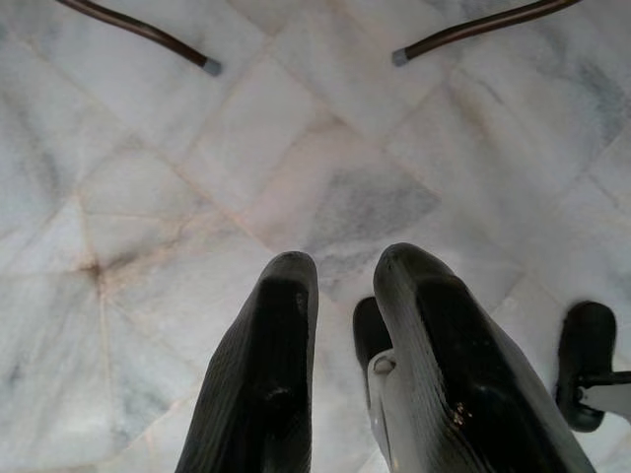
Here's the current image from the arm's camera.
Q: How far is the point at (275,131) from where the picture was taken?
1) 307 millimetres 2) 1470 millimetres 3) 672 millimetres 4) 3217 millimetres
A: 3) 672 millimetres
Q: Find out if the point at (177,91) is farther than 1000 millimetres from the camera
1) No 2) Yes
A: 1) No
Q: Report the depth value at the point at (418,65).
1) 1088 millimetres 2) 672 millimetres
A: 2) 672 millimetres
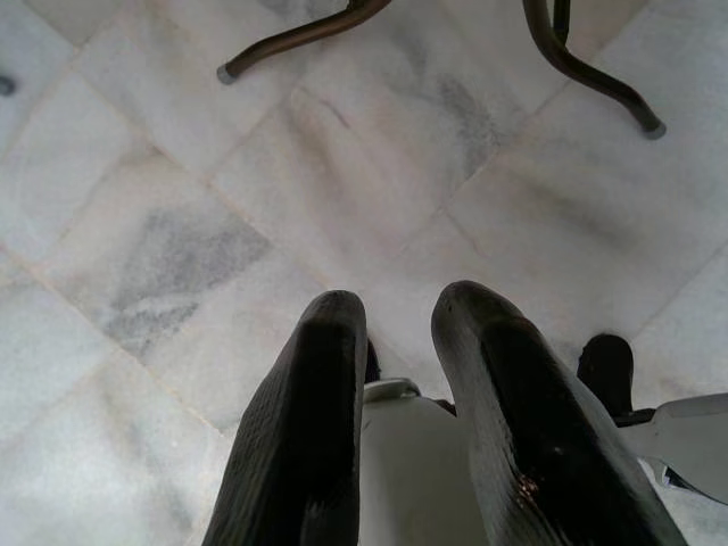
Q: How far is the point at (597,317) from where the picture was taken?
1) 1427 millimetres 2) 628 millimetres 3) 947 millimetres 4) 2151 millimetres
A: 2) 628 millimetres
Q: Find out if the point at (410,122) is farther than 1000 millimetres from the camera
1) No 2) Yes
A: 1) No
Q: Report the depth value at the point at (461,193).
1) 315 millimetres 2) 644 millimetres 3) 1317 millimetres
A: 2) 644 millimetres
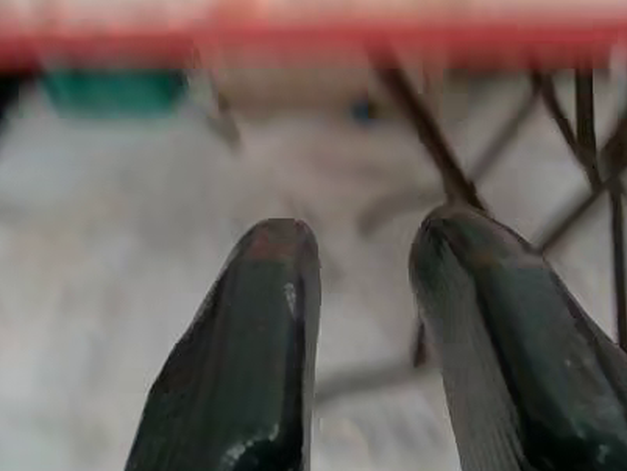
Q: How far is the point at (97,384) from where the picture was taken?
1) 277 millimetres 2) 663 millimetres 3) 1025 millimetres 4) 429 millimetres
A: 3) 1025 millimetres
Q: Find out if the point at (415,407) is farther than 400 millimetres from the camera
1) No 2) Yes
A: 2) Yes
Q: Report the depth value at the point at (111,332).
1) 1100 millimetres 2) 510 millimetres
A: 1) 1100 millimetres
